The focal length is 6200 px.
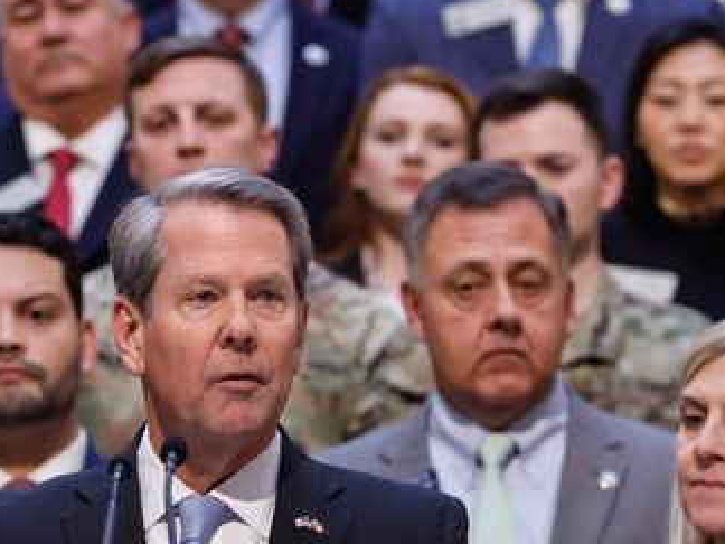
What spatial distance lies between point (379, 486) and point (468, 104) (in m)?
5.70

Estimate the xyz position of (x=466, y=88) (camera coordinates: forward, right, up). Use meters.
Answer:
(14.94, 0.25, 0.44)

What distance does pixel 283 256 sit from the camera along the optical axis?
817 centimetres

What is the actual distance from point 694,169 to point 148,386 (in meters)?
5.48

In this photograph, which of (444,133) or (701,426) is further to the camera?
(444,133)

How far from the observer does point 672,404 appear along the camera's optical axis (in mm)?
12187

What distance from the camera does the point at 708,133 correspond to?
13.6m

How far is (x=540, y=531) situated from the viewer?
10900 mm

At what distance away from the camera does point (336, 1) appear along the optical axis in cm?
1694

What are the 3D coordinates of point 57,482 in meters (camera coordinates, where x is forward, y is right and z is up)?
(8.21, -0.41, -0.28)

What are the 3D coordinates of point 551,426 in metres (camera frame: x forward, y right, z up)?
(11.08, 0.34, -0.28)

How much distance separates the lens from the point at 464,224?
442 inches

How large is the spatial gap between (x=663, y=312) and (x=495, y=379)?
159 cm

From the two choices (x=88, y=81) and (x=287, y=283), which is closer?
(x=287, y=283)

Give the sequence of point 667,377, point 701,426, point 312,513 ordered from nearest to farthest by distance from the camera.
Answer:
point 312,513
point 701,426
point 667,377

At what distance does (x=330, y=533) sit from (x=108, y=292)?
4876mm

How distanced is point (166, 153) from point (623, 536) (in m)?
2.75

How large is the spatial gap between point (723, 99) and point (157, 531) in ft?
18.7

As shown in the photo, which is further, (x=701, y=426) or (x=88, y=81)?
(x=88, y=81)

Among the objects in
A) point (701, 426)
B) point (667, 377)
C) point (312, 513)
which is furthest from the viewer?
point (667, 377)

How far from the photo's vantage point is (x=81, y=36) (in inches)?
570

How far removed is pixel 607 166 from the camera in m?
13.3

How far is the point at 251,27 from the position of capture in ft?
50.7
